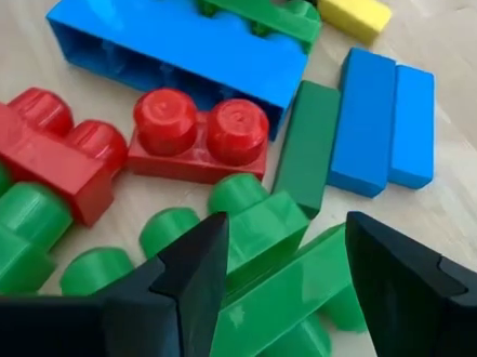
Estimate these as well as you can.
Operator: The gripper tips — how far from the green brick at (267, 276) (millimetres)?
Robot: 36
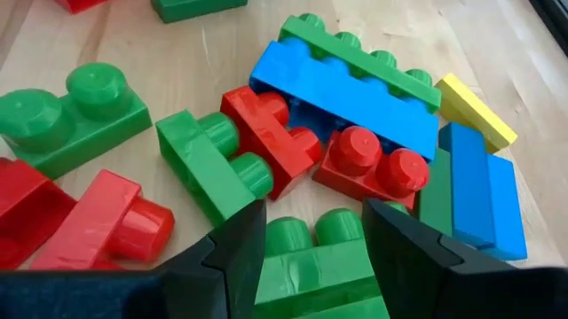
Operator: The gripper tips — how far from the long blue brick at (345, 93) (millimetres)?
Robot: 105
